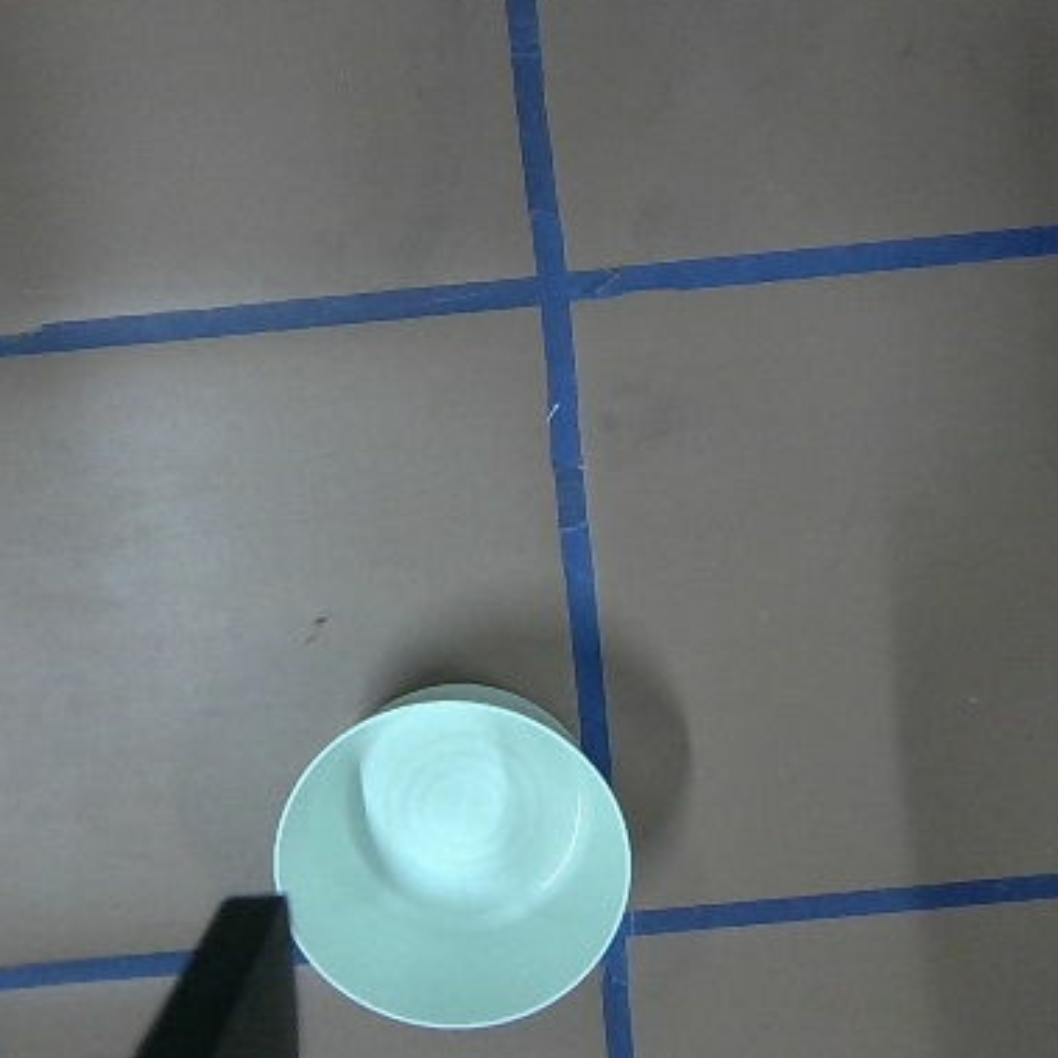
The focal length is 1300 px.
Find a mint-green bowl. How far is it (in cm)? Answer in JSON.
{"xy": [450, 841], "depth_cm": 47.4}
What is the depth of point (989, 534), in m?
0.45
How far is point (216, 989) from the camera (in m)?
0.12
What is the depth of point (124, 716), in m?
0.47
